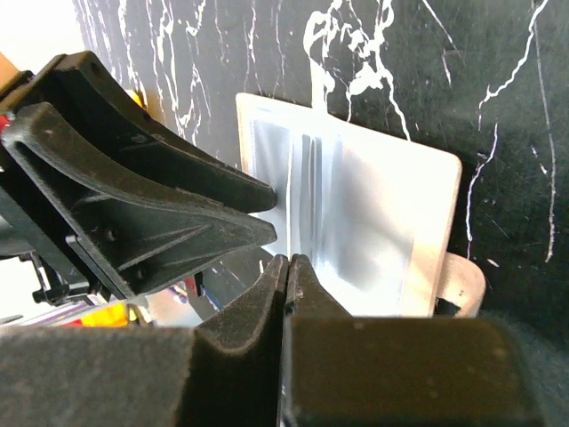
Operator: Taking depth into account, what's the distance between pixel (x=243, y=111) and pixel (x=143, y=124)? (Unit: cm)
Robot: They're about 7 cm apart.
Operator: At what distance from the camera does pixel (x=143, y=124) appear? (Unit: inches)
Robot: Close to 8 in.
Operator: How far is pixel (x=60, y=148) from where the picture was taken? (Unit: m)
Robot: The depth is 0.15 m.
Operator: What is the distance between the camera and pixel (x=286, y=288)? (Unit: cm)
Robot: Close to 11 cm.
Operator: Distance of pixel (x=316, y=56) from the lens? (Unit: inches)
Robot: About 7 in from the camera.
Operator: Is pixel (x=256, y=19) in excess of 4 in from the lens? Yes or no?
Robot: yes
